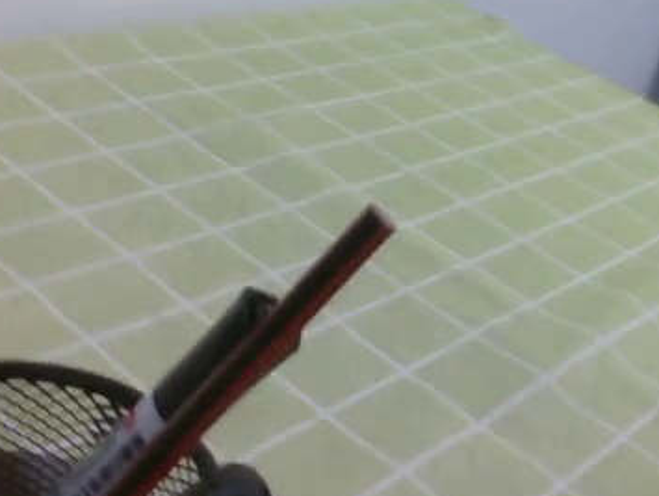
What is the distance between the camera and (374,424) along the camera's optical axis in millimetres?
424

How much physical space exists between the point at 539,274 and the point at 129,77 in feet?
0.820

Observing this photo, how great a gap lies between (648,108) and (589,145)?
10.6 cm

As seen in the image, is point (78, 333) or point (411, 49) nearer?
point (78, 333)

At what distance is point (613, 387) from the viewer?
475 mm

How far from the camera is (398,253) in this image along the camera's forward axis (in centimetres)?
53.1

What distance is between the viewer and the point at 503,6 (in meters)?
0.964

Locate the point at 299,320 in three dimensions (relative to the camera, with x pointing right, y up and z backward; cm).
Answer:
(-0.6, -1.4, -22.0)

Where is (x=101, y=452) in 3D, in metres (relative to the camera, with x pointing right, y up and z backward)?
(-0.048, -0.043, -0.248)

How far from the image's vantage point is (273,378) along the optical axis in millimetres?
435

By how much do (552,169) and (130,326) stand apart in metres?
0.300

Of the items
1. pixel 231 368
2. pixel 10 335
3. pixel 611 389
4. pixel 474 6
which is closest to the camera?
pixel 231 368

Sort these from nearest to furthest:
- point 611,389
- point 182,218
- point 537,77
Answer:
point 611,389
point 182,218
point 537,77

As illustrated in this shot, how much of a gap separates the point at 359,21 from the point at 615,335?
357 millimetres

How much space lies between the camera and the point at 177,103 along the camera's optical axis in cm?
61.1

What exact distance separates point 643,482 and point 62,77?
0.363m

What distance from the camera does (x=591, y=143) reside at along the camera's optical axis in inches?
27.27

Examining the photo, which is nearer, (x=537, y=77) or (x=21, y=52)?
(x=21, y=52)

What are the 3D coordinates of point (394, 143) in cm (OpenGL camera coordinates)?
(3.6, 5.9, -62.9)

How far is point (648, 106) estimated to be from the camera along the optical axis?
0.771m

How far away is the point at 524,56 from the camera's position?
800mm

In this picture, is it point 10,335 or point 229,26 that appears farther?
point 229,26
